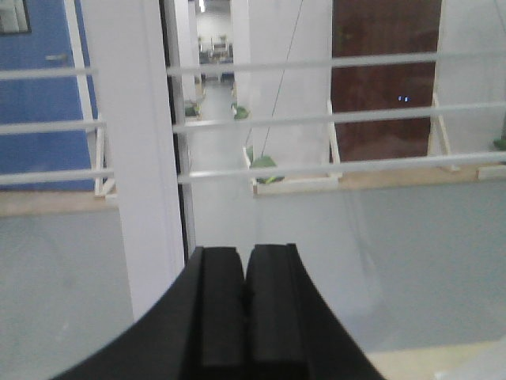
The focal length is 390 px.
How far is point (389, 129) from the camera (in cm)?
52.4
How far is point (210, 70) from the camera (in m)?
0.513
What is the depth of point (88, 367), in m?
0.067
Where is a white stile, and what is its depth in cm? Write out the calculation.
Location: (134, 158)
Opposite edges: (111, 159), (173, 149)
Apparent size = √((173 − 111)² + (159 − 149)²) = 63 px
True size ≈ 7.9 cm
Depth = focal length × true size ÷ apparent size = 390 × 7.9 ÷ 63 = 48.9 cm
